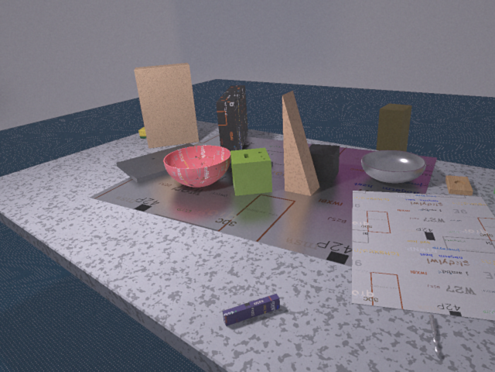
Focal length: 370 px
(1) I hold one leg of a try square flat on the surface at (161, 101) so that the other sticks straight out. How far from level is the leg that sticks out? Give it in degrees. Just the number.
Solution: 0
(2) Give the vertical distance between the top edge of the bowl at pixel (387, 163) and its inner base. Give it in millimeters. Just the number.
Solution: 31
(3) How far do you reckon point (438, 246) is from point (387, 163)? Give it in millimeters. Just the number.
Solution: 277
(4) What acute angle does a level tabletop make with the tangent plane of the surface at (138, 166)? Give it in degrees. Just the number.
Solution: 0
